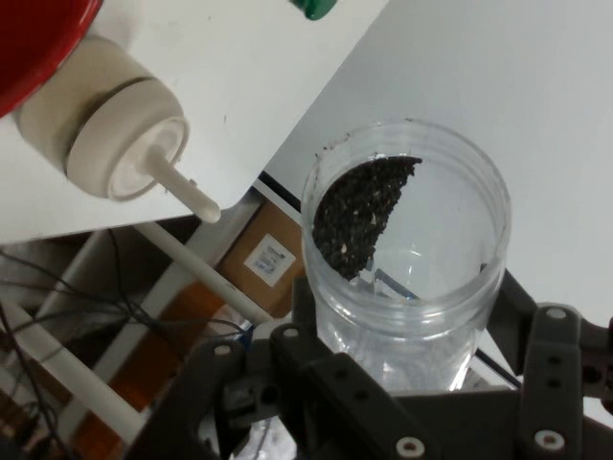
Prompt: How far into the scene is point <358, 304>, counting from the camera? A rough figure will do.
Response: 16 centimeters

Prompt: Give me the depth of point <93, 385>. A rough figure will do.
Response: 85 centimeters

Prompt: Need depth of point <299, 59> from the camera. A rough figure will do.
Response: 69 centimeters

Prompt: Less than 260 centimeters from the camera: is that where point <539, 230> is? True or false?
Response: true

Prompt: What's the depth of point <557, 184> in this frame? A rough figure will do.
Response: 107 centimeters

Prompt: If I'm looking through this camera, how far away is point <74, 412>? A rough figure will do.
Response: 140 centimeters

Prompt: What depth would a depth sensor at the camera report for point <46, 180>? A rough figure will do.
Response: 43 centimeters

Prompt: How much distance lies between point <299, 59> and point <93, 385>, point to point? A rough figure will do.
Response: 55 centimeters

